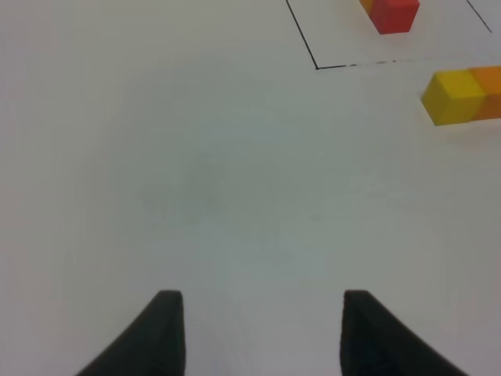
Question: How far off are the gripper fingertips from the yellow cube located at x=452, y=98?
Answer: 41.9 centimetres.

